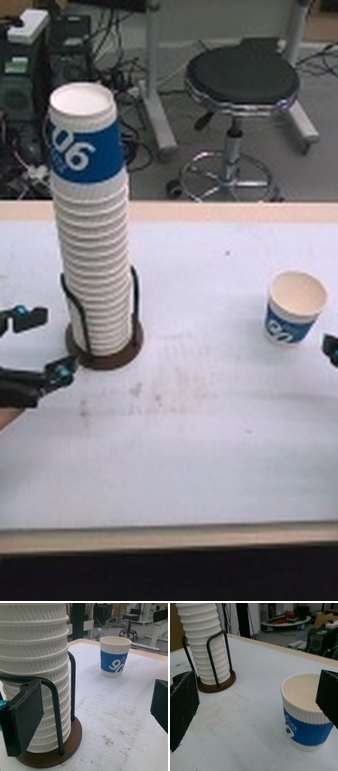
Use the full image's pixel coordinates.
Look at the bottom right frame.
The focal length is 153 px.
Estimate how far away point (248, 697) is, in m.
0.334
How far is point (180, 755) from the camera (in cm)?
23.6
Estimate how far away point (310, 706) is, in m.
0.233
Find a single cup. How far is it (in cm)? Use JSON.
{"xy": [303, 711], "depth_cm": 16.8}
